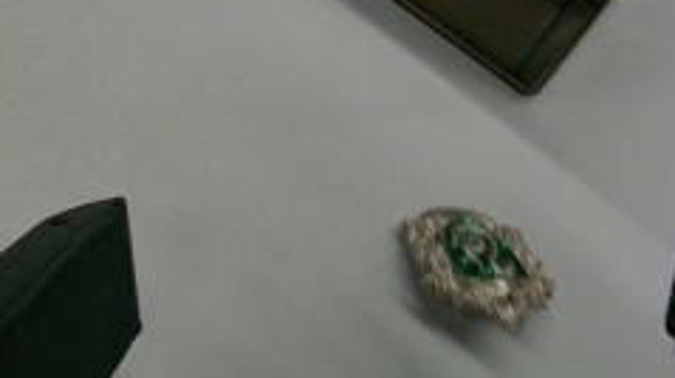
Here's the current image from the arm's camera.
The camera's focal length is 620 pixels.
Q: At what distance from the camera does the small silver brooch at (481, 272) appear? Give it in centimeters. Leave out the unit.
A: 13.9
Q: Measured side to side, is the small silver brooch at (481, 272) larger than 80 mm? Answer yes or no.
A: no
